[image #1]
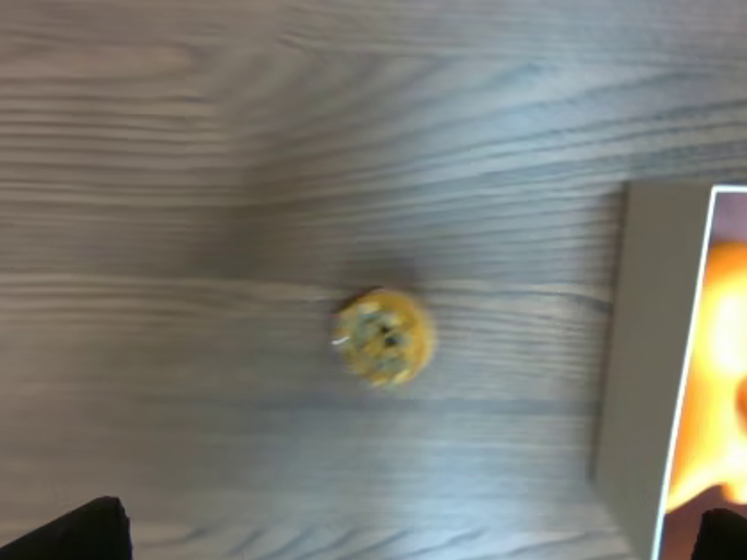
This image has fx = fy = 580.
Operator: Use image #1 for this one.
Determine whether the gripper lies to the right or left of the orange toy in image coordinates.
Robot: Left
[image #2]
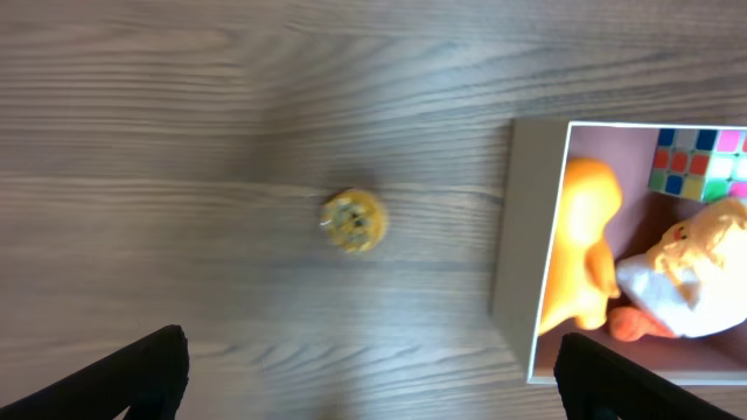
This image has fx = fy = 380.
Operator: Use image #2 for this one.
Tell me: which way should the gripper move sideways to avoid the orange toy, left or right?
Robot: Left
